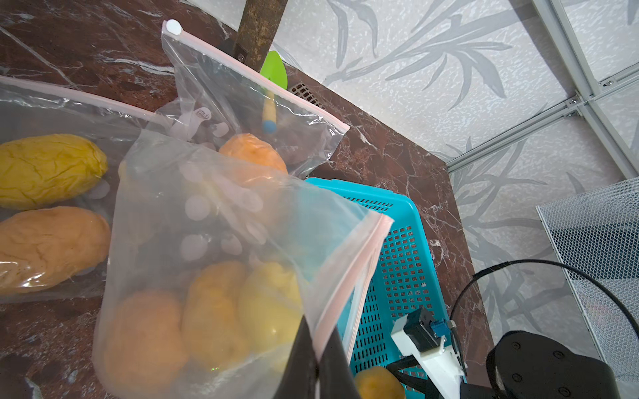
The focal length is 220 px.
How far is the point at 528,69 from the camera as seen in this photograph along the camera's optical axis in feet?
1.90

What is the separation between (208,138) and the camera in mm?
309

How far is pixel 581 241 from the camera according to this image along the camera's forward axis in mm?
500

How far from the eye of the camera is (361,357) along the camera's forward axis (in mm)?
369

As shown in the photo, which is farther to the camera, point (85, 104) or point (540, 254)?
point (540, 254)

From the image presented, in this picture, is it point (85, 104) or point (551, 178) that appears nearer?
point (85, 104)

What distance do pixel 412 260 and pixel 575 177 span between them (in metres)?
0.59

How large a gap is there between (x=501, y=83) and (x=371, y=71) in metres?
0.36

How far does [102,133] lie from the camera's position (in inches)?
10.89

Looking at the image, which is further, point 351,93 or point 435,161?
point 435,161

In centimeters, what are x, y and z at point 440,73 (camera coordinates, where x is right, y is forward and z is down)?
(32.5, 59.2, -30.9)

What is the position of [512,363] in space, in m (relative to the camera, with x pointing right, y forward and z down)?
(0.167, 0.192, 0.133)

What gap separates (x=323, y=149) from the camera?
0.33 metres

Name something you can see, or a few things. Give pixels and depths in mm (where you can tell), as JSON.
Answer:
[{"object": "clear zipper bag", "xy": [224, 224]}, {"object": "yellow potato", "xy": [51, 172]}, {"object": "orange potato", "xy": [253, 152], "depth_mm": 266}]

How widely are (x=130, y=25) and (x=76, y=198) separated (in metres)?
0.28

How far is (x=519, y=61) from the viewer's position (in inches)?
22.00

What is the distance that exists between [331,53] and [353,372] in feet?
2.04

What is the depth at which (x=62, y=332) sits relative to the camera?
20.8 centimetres
